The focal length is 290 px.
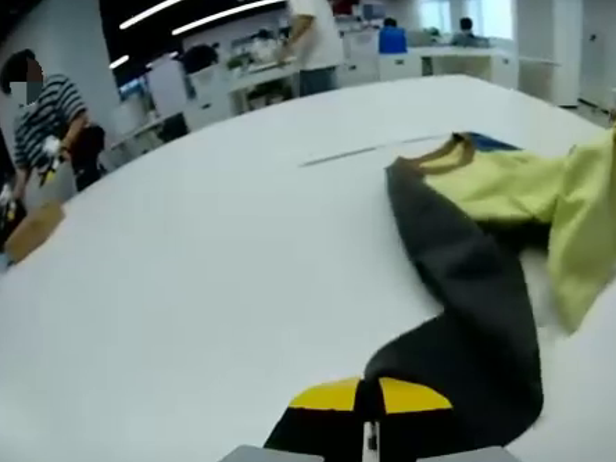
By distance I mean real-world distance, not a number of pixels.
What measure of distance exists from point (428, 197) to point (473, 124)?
369mm

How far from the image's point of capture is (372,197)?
13.68 inches

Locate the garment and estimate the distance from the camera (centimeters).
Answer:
(494, 261), 18.5 centimeters

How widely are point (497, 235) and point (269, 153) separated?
1.455ft

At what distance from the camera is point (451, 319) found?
0.588 ft

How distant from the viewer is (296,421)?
7.7 centimetres

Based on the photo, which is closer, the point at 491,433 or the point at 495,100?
the point at 491,433

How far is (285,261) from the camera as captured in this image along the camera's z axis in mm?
292

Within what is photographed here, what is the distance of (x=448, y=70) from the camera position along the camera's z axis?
2.743 m

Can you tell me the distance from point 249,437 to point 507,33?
5.248m

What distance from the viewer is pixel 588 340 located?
131 millimetres

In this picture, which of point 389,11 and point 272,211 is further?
point 389,11

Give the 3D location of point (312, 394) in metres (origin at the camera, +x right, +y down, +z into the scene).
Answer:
(0.000, 0.056, 0.090)

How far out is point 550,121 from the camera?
0.470m

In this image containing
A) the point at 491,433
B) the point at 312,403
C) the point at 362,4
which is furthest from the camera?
the point at 362,4

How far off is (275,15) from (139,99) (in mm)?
3972

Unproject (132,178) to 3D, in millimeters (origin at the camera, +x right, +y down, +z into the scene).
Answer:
(-547, -168, 780)

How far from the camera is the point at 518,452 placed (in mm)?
99
